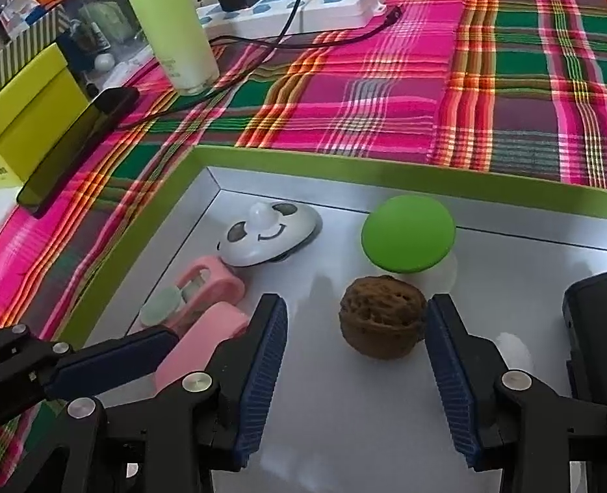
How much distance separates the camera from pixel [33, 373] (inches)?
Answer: Approx. 4.7 inches.
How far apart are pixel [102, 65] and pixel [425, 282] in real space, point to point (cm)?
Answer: Approx. 55.6 centimetres.
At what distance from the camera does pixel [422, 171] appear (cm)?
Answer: Approx. 14.4 centimetres.
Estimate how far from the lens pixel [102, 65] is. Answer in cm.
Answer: Approx. 48.6 centimetres.
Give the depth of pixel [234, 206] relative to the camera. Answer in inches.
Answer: Approx. 8.4 inches.
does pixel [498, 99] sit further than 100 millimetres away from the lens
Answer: Yep.
